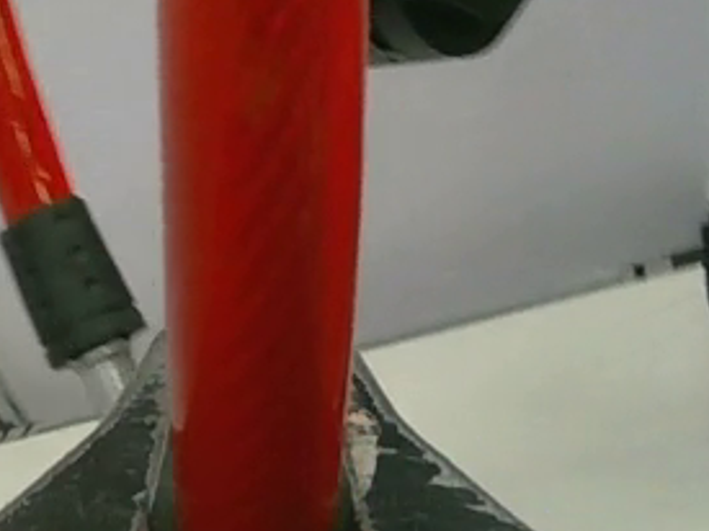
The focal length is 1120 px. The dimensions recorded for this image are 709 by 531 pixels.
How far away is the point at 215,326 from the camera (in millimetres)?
82

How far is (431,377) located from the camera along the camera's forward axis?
84.5 cm

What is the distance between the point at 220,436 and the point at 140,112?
88.1cm

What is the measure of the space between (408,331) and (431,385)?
165 millimetres

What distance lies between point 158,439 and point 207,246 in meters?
0.028

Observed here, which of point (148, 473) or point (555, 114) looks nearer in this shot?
point (148, 473)

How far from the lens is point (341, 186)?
7.9 cm

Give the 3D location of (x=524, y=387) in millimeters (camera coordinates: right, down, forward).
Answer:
(116, 84, 785)

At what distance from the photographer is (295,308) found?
8.1cm

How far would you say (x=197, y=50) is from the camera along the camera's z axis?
0.243 feet

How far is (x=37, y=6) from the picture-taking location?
35.53 inches

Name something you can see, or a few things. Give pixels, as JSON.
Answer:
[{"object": "red cable", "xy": [261, 101]}]

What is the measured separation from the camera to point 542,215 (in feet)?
3.031

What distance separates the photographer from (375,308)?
99.6cm

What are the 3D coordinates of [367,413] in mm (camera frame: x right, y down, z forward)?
(1, 14, 109)

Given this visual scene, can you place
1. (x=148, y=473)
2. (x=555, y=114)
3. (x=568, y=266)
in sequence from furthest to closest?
(x=568, y=266), (x=555, y=114), (x=148, y=473)
